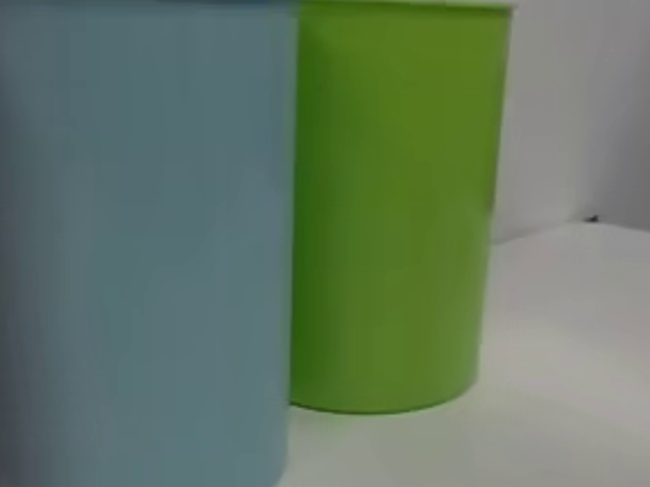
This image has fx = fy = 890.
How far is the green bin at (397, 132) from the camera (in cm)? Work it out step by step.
Real size ≈ 21.7 cm
Edge pixels: (392, 410), (406, 0)
Size in the image = sqrt((406 - 392)^2 + (410 - 0)^2) = 410 px
Distance from the camera = focal length * real size / size in the image = 890 * 21.7 / 410 = 47.1 cm
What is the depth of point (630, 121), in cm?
100.9
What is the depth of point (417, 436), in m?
0.477
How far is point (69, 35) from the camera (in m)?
0.298
